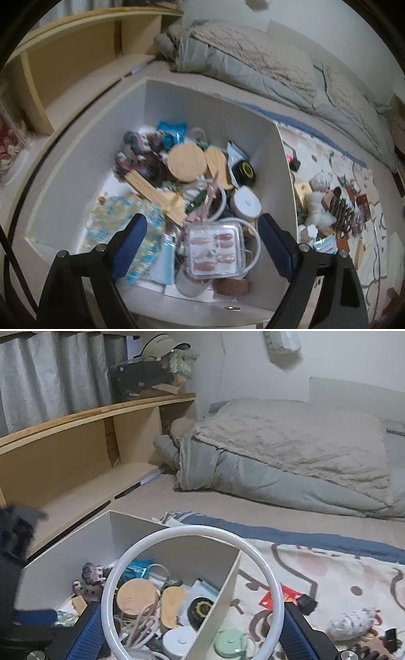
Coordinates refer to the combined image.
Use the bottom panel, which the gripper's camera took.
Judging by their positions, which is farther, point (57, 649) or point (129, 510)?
point (129, 510)

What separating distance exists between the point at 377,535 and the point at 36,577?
0.776 meters

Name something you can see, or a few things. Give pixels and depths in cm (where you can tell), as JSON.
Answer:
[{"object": "wooden shelf", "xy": [67, 460], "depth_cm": 87.3}, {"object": "large white ring", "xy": [191, 531]}, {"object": "patterned mat", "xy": [356, 575], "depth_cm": 40.8}, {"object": "green lid", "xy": [230, 642], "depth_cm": 32.1}]

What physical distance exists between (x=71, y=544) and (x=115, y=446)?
0.827 meters

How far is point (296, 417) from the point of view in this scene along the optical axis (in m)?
0.869

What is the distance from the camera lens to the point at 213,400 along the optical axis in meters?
1.218

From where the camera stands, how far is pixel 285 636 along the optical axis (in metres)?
0.091

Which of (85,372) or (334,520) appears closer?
(334,520)

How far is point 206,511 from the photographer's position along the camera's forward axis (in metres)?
0.726

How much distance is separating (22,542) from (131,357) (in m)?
1.372

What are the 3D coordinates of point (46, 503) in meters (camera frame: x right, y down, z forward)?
(-0.552, 0.011, 0.791)

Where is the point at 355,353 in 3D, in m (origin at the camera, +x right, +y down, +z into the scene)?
(0.658, -0.648, 0.846)

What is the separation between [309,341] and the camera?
0.915 metres

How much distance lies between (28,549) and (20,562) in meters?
0.011

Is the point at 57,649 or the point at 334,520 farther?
the point at 334,520

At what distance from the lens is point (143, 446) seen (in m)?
1.064

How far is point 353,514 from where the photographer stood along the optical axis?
67.5 cm

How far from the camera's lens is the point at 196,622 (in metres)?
0.335
